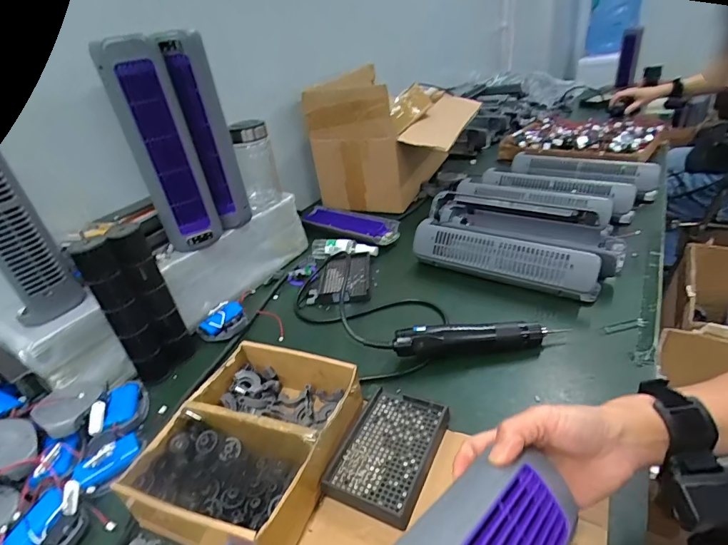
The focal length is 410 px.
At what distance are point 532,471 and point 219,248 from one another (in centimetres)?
58.6

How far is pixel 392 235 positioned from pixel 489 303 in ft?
0.900

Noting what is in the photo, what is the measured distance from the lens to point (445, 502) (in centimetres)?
26.7

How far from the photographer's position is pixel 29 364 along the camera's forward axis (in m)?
0.510

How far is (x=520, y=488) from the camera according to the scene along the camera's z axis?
0.946ft

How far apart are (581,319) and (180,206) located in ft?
2.040

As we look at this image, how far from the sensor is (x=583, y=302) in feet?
2.028

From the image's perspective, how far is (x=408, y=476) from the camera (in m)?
0.407

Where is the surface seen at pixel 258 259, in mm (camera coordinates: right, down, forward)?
(-201, -25, 787)

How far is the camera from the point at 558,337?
0.563 metres

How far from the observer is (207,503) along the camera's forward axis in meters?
0.400

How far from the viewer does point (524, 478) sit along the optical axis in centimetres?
29.7

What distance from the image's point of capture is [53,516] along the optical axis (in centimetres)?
41.4

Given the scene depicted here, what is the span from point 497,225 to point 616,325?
0.872 ft

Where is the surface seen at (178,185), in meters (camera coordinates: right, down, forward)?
(-0.280, -0.132, 0.621)

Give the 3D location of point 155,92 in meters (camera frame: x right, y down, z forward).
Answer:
(-0.287, -0.247, 0.566)

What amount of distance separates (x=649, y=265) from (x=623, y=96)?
1647 mm

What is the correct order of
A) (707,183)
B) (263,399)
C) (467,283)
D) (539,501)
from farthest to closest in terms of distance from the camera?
(707,183) > (467,283) > (263,399) > (539,501)

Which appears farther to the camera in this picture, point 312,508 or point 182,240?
point 182,240

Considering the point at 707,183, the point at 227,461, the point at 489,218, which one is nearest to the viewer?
the point at 227,461

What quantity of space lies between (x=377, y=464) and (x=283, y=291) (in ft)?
1.296

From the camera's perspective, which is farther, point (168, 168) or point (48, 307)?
point (168, 168)

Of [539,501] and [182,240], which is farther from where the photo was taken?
[182,240]
